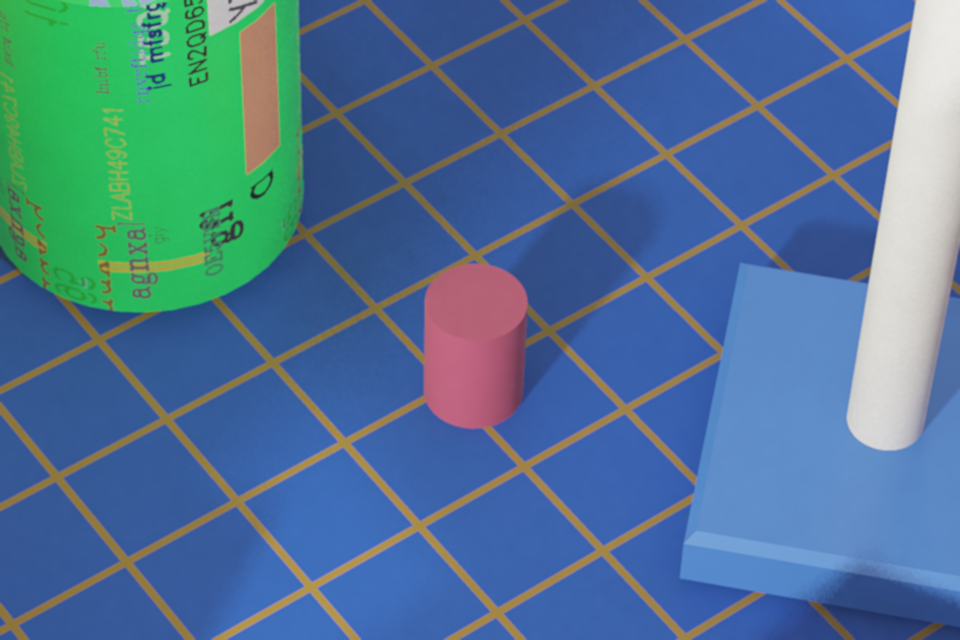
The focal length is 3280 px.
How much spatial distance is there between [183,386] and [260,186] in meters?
0.044

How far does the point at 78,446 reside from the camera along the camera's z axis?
651 mm

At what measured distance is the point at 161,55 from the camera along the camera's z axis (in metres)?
0.614

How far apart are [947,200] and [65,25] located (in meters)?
0.165

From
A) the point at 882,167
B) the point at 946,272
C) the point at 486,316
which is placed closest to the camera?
the point at 946,272

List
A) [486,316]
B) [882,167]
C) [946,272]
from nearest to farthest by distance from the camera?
[946,272] < [486,316] < [882,167]

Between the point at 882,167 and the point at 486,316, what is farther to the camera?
the point at 882,167

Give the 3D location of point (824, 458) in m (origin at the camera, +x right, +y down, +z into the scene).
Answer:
(0.067, 0.027, 0.634)

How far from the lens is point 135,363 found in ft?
2.184

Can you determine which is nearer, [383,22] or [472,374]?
[472,374]

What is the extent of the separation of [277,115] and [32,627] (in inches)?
4.40

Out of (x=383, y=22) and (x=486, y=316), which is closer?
(x=486, y=316)

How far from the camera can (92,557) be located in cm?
63.3

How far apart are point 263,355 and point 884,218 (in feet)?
0.463

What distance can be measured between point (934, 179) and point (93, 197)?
0.169 meters

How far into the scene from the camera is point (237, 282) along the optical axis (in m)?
0.671

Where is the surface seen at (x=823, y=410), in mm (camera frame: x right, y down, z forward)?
(67, 18, 642)

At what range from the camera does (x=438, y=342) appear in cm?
64.1

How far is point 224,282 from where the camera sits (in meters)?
0.668

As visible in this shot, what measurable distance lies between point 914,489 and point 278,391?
0.425 feet

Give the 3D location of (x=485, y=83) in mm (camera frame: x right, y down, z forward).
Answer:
(1, -52, 721)

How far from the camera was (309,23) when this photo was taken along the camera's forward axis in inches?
28.82

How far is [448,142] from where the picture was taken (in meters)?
0.709
